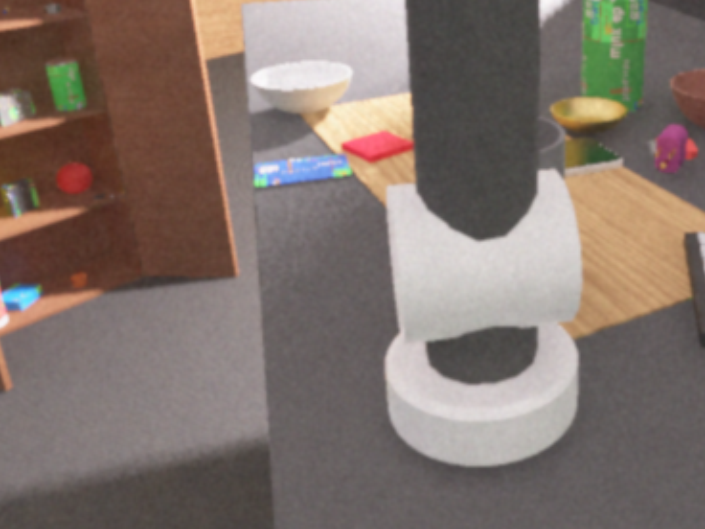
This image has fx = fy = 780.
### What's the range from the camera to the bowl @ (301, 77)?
0.966 m

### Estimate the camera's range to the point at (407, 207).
0.364 m

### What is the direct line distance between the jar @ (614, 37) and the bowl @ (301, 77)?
0.385 m

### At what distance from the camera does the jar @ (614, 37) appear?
0.784 m

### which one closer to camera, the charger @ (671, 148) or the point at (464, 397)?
the point at (464, 397)

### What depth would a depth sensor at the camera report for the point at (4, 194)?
2.113 m

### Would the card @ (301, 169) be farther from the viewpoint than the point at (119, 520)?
no

